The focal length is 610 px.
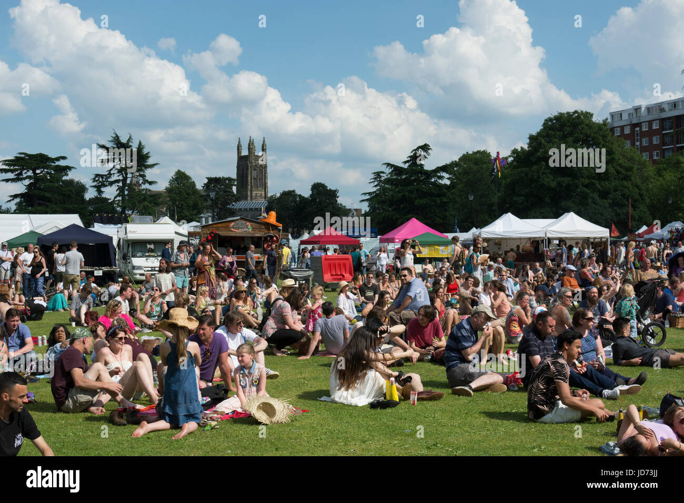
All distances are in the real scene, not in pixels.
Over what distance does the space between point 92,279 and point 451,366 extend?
40.9ft

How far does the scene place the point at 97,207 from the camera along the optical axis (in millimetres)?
72188

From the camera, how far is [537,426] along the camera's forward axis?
6211 mm

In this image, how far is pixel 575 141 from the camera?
5381 centimetres

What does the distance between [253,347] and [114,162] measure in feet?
222

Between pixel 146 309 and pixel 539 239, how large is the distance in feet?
79.1

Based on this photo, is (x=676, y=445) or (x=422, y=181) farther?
(x=422, y=181)

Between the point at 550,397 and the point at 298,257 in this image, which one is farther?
the point at 298,257

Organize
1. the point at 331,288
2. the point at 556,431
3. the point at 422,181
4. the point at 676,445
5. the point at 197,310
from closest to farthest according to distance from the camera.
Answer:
the point at 676,445 < the point at 556,431 < the point at 197,310 < the point at 331,288 < the point at 422,181

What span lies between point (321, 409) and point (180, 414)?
1.69 m

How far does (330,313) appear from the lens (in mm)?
10258

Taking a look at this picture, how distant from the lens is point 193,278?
16031 mm

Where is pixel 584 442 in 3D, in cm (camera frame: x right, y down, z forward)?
(226, 177, 565)

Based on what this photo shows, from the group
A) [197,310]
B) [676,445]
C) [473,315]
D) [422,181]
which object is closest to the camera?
[676,445]

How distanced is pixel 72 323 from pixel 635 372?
1194 cm

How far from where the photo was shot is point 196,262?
15484 millimetres

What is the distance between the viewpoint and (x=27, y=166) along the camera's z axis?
234 feet

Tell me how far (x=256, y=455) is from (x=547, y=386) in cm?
310

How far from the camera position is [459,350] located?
819 cm

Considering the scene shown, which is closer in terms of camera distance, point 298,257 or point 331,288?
point 331,288

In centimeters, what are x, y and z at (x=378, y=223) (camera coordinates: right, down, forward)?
(381, -292, 6425)

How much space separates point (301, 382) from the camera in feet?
28.2
